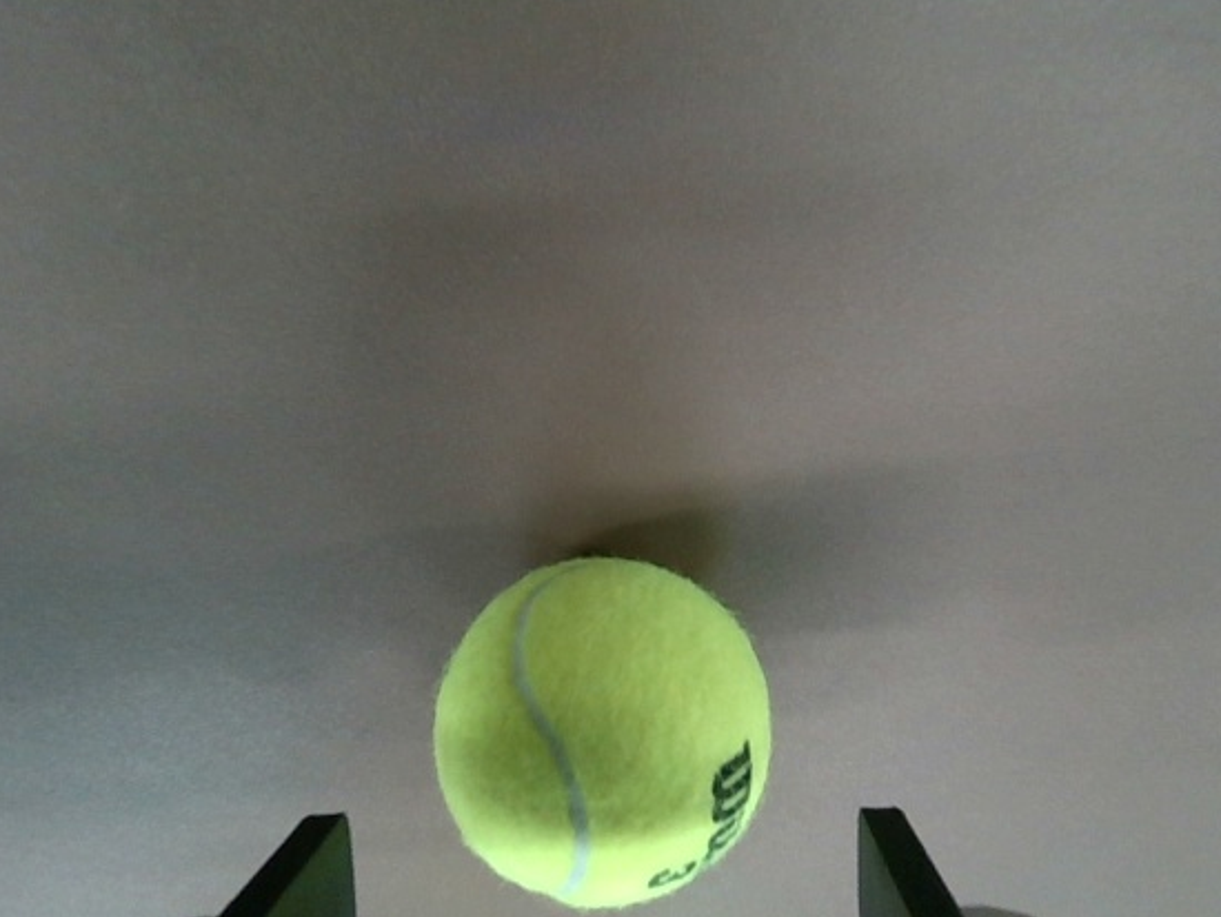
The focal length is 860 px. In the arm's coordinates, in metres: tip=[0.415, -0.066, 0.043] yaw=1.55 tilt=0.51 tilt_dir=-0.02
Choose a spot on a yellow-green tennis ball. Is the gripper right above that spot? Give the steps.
Yellow-green tennis ball: at (604, 707)
Where the gripper would land: (606, 824)
Offset right in the picture ≈ 0.002 m
Offset up in the picture ≈ 0.040 m
Picture right, in the arm's axes = (cos(yaw), sin(yaw)) = (cos(1.55), sin(1.55)) = (0.021, 1.000)
Picture up, in the arm's axes = (-sin(yaw), cos(yaw)) = (-1.000, 0.021)
Move = offset right * picture right + offset up * picture up = 0.002 * (0.021, 1.000) + 0.040 * (-1.000, 0.021) = (-0.040, 0.003) m
Target = tip + move = (0.415, -0.066) + (-0.040, 0.003) = (0.375, -0.063) m
Length of the move = sqrt((-0.040)^2 + 0.003^2) = 0.040 m
Lined up (within 0.02 m)? 0.040 >= 0.02, so no
